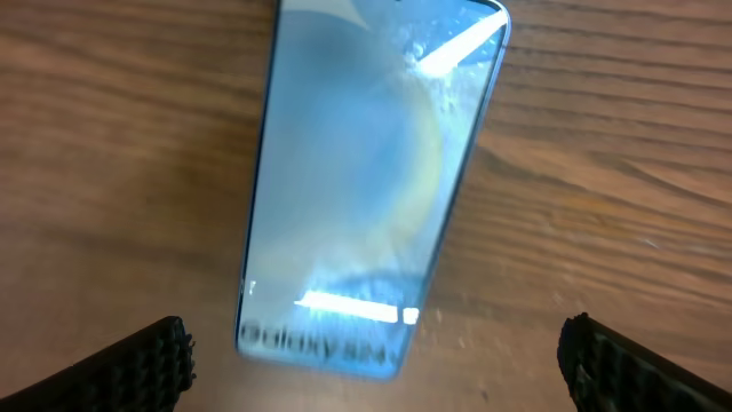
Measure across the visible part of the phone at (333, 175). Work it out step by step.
Real size ≈ 7.5 cm
Edge pixels: (256, 165), (456, 193)
Size in pixels = sqrt((456 - 256)^2 + (193 - 165)^2) = 202 px
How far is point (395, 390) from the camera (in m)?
0.18
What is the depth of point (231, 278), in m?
0.16
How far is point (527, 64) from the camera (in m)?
0.13
